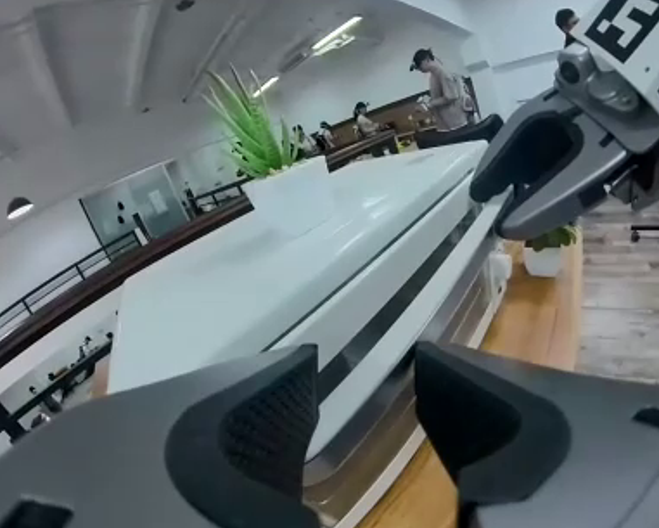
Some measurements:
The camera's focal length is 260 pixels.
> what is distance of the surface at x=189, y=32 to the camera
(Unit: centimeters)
254.4
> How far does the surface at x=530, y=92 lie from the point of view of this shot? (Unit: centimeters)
297.3
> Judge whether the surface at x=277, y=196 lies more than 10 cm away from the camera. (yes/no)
yes
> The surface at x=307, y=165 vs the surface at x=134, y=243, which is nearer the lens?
surface at x=307, y=165
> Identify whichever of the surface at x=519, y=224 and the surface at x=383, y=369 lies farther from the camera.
surface at x=519, y=224
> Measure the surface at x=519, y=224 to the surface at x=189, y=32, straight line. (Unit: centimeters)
442.2
